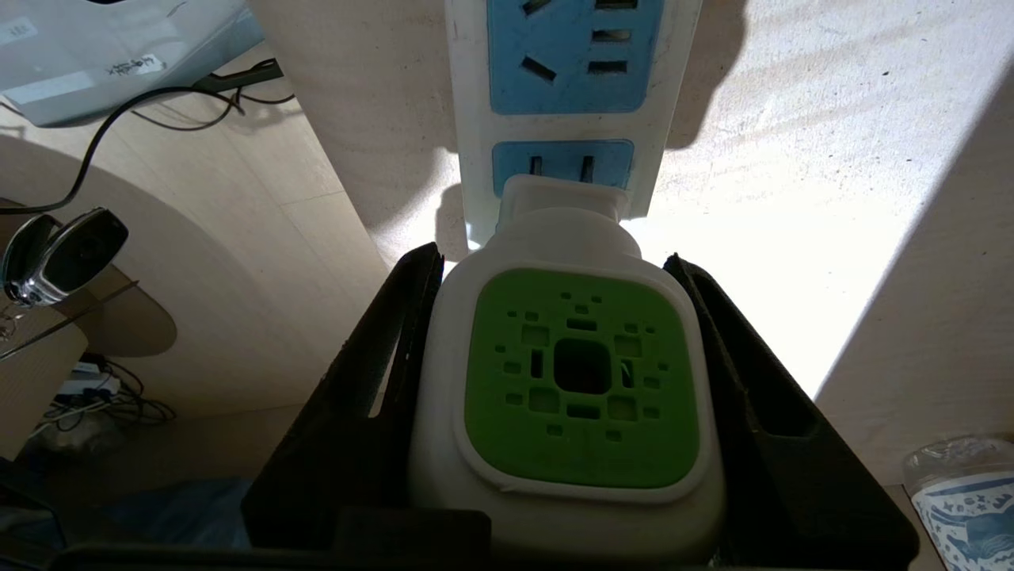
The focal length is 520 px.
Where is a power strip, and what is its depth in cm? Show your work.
Position in the image: (566, 104)
Opposite edges: (455, 122), (671, 122)
Size in pixels = 671 - 455 = 216 px
True size ≈ 5.3 cm
Distance from the camera = focal length × true size / size in pixels = 520 × 5.3 / 216 = 12.8 cm
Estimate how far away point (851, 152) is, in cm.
17.1
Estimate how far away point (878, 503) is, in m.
0.071
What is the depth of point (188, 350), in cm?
169.3
